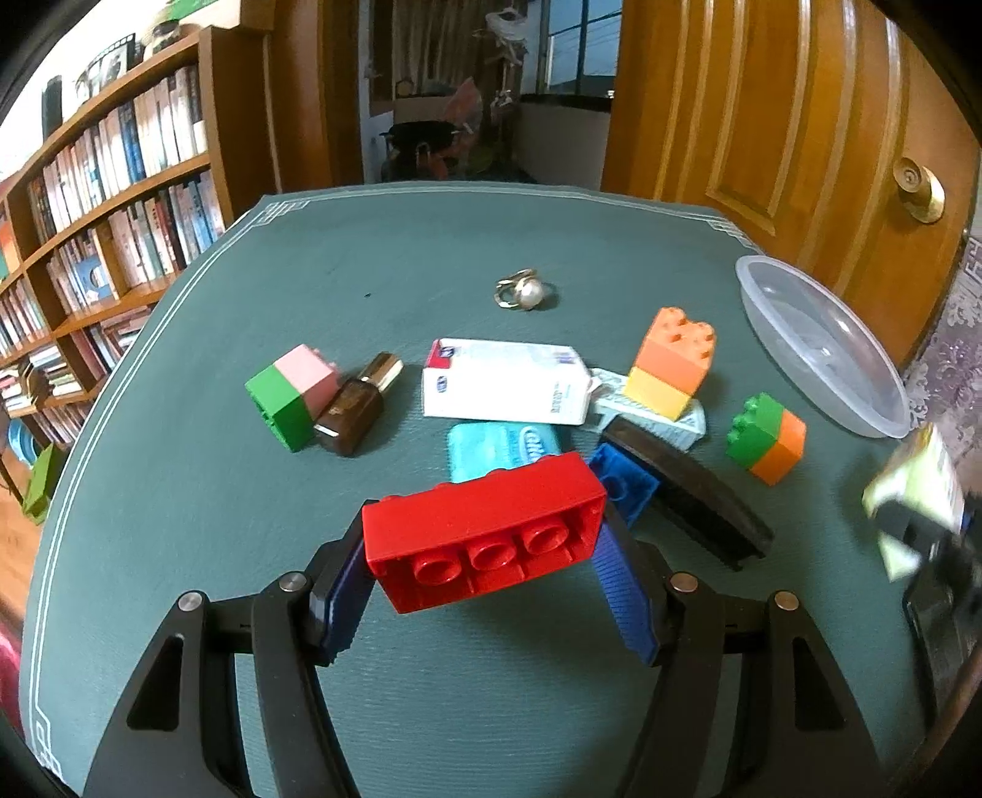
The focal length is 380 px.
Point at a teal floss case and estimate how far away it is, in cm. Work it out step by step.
Pixel: (497, 444)
Edge pixels: (448, 456), (556, 428)
Apparent size = sqrt((556 - 448)^2 + (456 - 428)^2) = 112 px
Physical size: about 5.2 cm
Depth = focal length * physical size / apparent size = 380 * 5.2 / 112 = 17.6 cm
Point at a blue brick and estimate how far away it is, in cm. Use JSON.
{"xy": [623, 484], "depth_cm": 15.2}
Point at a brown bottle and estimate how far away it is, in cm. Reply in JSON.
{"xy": [359, 404], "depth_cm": 17.6}
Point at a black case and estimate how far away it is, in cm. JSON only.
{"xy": [687, 491], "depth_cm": 14.5}
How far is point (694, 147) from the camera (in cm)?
52.3
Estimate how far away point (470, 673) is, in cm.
11.8
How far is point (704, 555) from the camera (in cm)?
14.9
